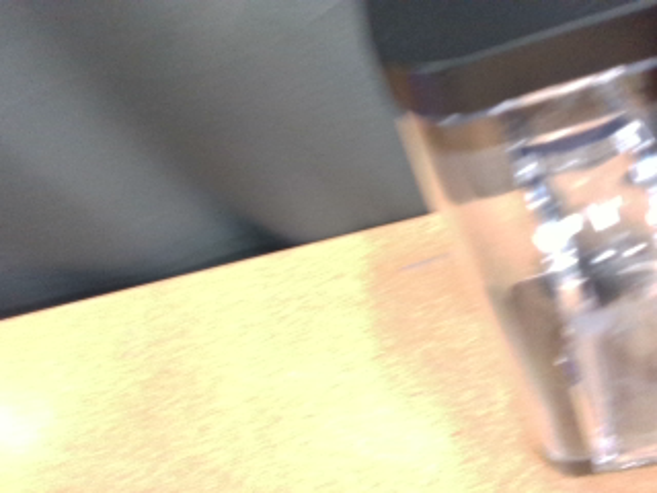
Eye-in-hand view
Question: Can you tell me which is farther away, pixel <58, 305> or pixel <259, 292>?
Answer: Pixel <58, 305>

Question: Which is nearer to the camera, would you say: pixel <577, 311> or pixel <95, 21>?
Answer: Pixel <577, 311>

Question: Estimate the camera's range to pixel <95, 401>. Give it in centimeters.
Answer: Approximately 51.7 cm

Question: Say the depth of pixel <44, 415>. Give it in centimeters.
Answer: Approximately 52.8 cm

